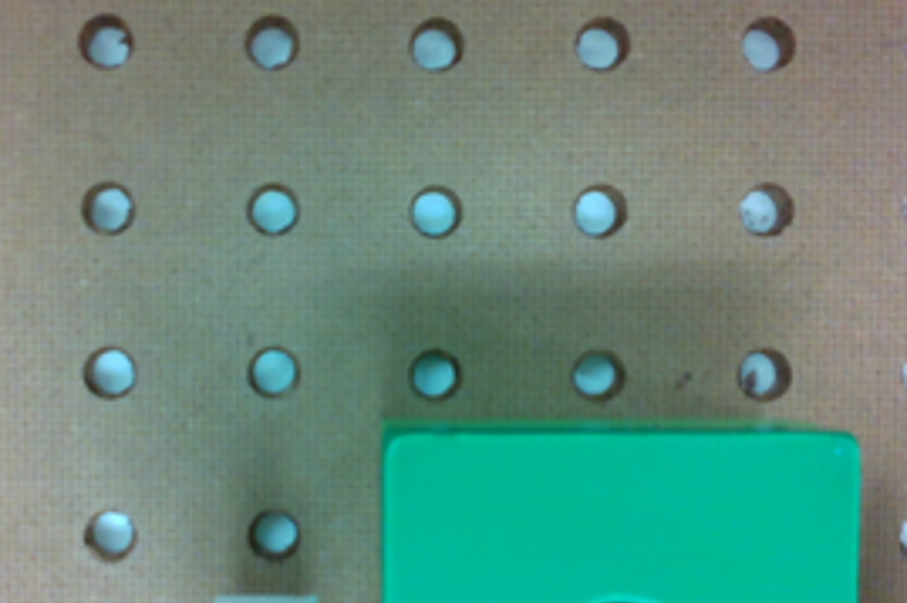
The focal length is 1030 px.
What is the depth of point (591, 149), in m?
0.160
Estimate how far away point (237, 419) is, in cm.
16.0
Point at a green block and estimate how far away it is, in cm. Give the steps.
Position in the image: (632, 597)
Opposite edges: (386, 596), (854, 596)
Apparent span = 854 - 386 = 468 px
True span: about 5.9 cm
Distance from the camera = focal length * true span / apparent span = 1030 * 5.9 / 468 = 13.0 cm
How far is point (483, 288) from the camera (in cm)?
16.0
